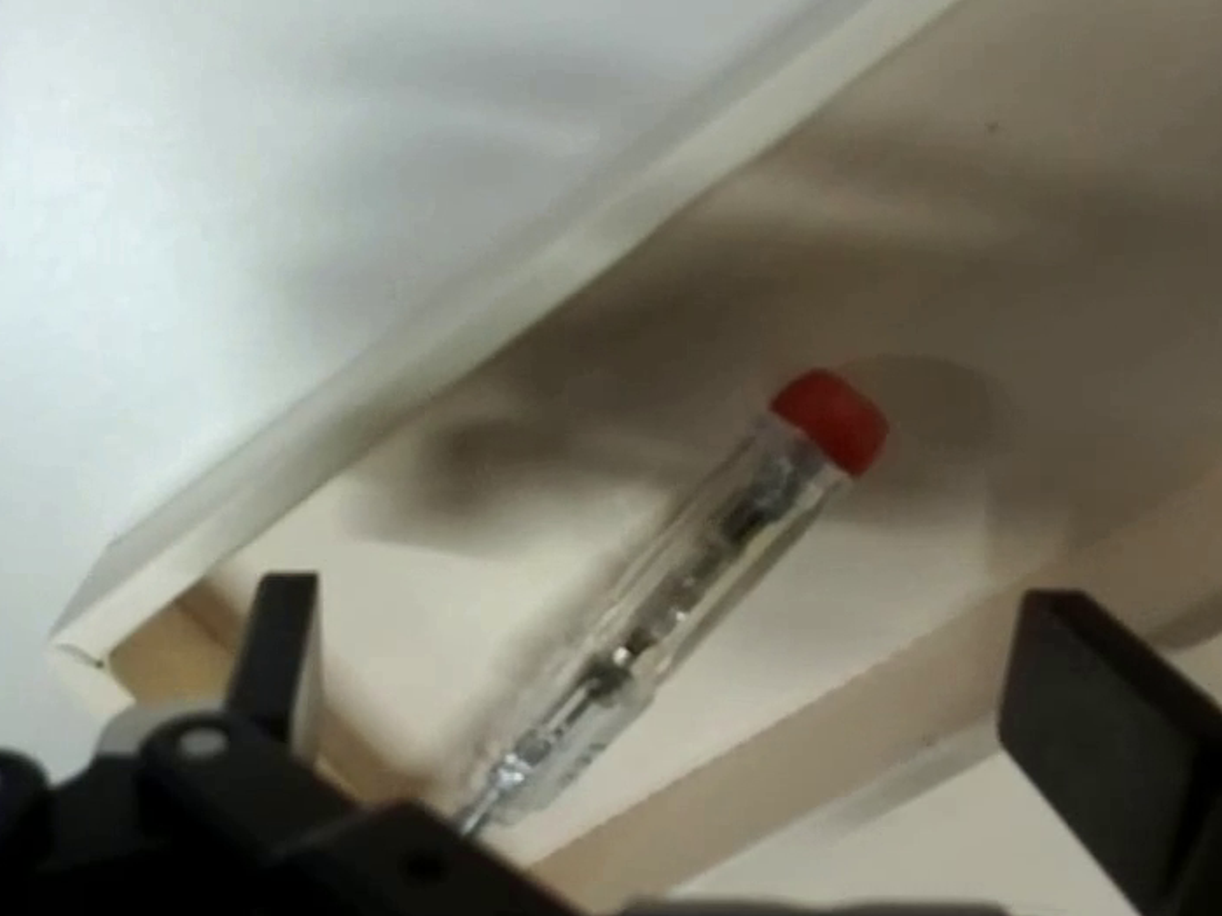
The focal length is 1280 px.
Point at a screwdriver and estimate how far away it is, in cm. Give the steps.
Position in the image: (705, 562)
Edges: (619, 572), (698, 644)
Size in the image = sqrt((698 - 619)**2 + (644 - 572)**2) = 107 px
Physical size ~ 1.6 cm
Depth = focal length * physical size / size in the image = 1280 * 1.6 / 107 = 19.1 cm
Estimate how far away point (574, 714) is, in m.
0.187
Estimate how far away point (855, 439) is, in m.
0.183
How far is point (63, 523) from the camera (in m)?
0.198
